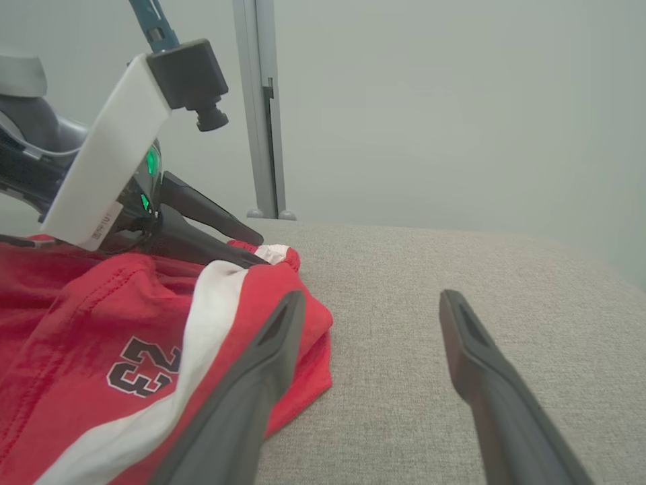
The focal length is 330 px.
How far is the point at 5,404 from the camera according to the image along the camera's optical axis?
16.0 cm

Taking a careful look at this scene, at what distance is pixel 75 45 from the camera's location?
0.66m

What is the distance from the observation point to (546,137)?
0.62 m

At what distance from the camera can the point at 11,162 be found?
0.16 m

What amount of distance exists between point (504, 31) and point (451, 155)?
8.71 inches

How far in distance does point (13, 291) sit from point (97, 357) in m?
0.06

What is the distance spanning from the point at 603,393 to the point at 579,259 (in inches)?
8.94

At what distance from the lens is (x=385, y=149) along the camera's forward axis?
2.247 ft

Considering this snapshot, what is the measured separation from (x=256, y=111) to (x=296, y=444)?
647 millimetres

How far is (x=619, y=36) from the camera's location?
52.2cm

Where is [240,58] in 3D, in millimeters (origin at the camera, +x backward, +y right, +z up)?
(-647, -146, 331)

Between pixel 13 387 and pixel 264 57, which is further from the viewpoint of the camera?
pixel 264 57

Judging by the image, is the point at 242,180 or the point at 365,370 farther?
the point at 242,180

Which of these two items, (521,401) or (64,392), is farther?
(64,392)

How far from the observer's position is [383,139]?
675 mm

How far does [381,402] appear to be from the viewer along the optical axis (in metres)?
0.18

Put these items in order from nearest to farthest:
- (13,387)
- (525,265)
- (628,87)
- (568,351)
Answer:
(13,387) → (568,351) → (525,265) → (628,87)

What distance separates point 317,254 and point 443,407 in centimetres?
19.3

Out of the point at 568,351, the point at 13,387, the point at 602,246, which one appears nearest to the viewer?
the point at 13,387

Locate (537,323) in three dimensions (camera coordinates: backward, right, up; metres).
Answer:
(-0.241, 0.171, -0.064)

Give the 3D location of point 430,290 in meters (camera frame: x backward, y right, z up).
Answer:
(-0.278, 0.093, -0.042)

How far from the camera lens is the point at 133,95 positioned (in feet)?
0.52

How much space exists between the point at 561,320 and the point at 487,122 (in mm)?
501
